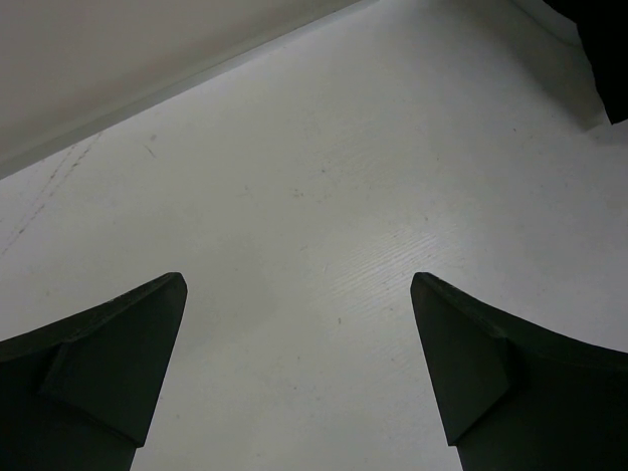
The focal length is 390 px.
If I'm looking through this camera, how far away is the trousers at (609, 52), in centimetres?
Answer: Somewhere near 42.6 centimetres.
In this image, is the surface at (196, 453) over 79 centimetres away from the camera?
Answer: no
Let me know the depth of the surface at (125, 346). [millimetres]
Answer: It's about 103 millimetres away.
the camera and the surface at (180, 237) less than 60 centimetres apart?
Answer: yes
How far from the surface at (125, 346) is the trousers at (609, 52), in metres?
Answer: Just about 0.541 metres.
